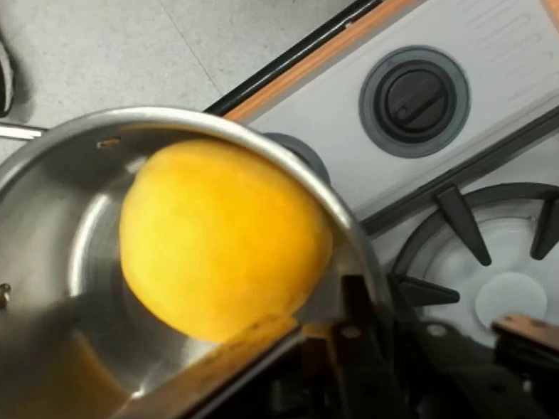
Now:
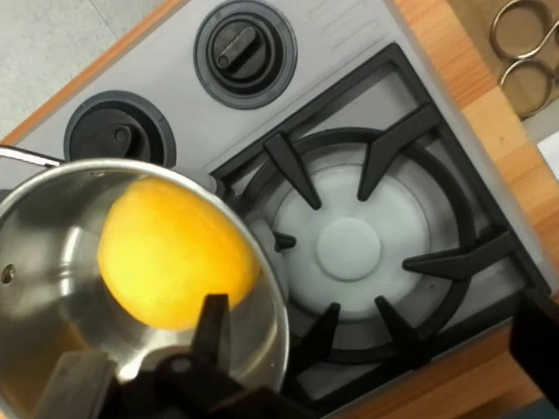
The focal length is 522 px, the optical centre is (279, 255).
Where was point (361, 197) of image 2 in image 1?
[536, 255]
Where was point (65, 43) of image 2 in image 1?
[139, 54]
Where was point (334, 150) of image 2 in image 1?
[502, 203]
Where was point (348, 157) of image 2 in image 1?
[514, 210]
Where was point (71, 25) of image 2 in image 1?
[147, 36]
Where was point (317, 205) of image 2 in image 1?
[487, 261]
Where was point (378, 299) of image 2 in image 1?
hidden
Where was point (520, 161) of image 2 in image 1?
out of view
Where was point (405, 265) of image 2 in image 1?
out of view
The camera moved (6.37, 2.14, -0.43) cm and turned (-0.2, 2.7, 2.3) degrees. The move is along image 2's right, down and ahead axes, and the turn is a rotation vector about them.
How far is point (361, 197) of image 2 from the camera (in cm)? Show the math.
Match in image 1: (536, 255)
Lens distortion: small
With the camera's turn undone = (536, 255) rotated by (0.2, -2.7, -2.3) degrees = (506, 244)
Parallax in x = 506 - 361 = 145 px
Pixels from centre = 506 - 279 = 227 px
Depth = (focal length × move right - pixels from centre × move ahead) / parallax = (522 × 6.37 - 227 × (-0.43)) / 145 = (3325.14 - (-97.61)) / 145 = 3422.75 / 145 = 23.6 cm
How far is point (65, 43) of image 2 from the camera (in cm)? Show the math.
Match in image 1: (139, 54)
Lens distortion: small
With the camera's turn undone = (139, 54) rotated by (0.2, -2.7, -2.3) degrees = (104, 55)
Parallax in x = 104 - 65 = 39 px
Pixels from centre = 104 - 279 = -175 px
Depth = (focal length × move right - pixels from centre × move ahead) / parallax = (522 × 6.37 - (-175) × (-0.43)) / 39 = (3325.14 - 75.25) / 39 = 3249.89 / 39 = 83.3 cm
